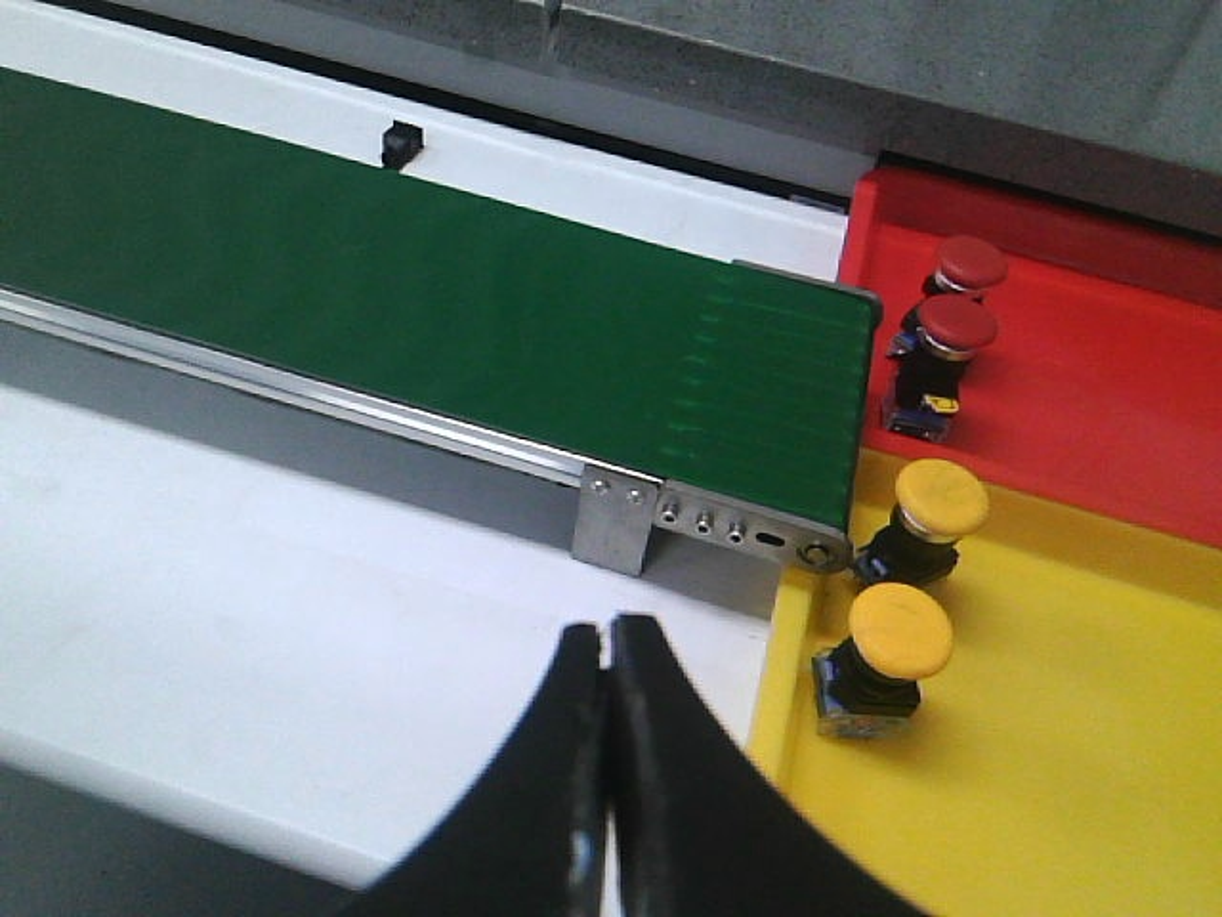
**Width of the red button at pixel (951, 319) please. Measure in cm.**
Probably around 3.6 centimetres.

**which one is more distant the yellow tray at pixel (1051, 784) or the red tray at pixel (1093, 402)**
Farther: the red tray

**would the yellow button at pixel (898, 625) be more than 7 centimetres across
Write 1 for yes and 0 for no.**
0

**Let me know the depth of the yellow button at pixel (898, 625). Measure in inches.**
Close to 13.6 inches.

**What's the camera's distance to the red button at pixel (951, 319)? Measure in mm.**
Roughly 460 millimetres.

